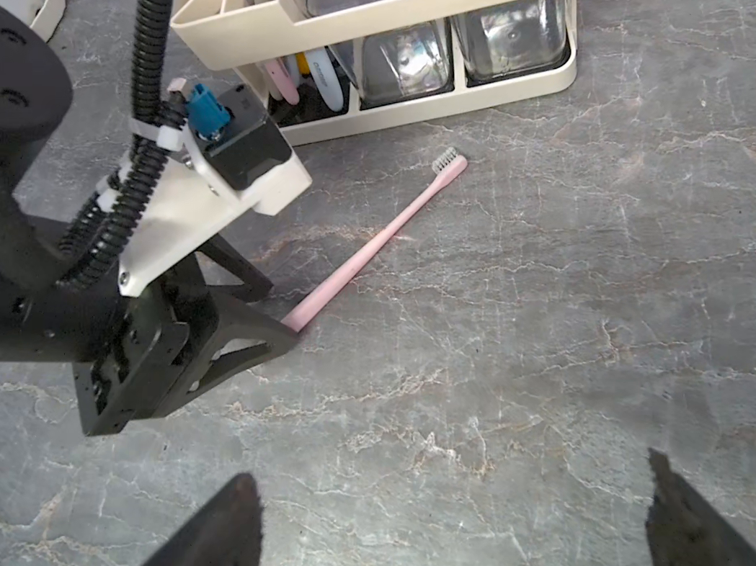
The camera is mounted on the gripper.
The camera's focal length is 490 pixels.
the toothbrush holder at pixel (393, 9) horizontal offset from tool tip (cm) = left: 3.4
tool tip to the toothbrush holder at pixel (393, 9) along axis (cm) = 22.8
wrist-cam vertical offset from the gripper axis to the toothbrush holder at pixel (393, 9) (cm) = up: 7.0
